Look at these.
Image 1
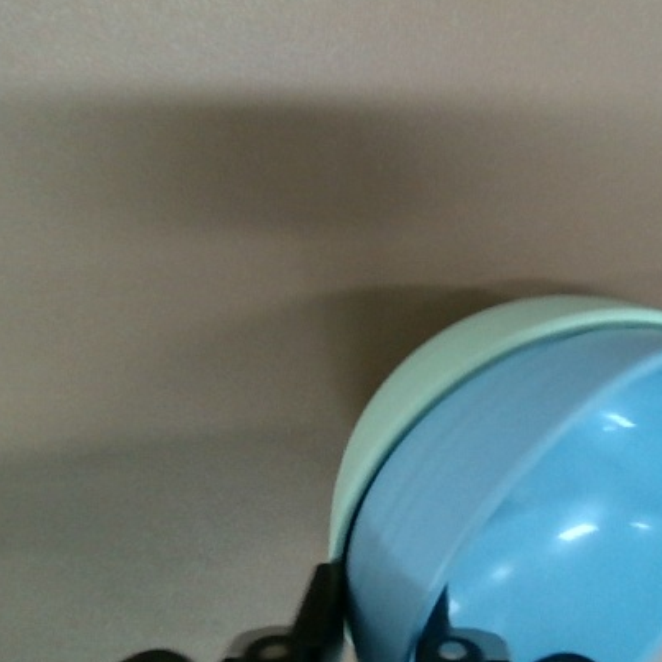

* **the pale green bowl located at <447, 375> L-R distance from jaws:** right: 1.7 cm
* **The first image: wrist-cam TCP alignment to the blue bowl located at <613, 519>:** right: 7.5 cm, up: 0.6 cm
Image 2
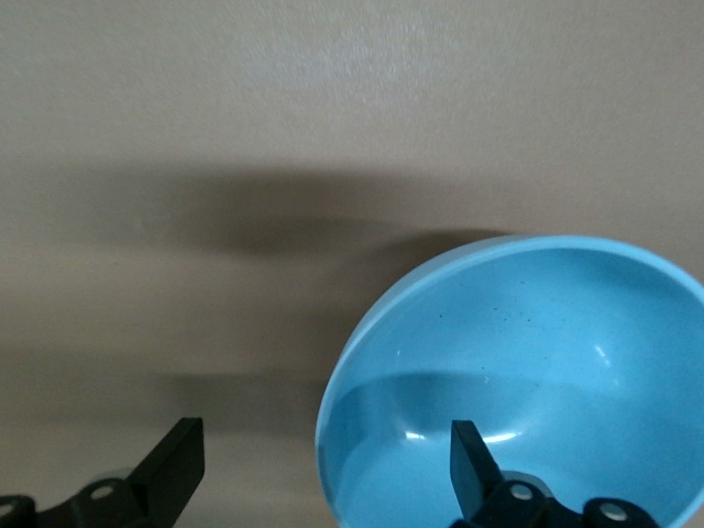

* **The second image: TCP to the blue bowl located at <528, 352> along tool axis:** 1.2 cm
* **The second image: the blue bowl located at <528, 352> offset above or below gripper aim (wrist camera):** up: 2.7 cm
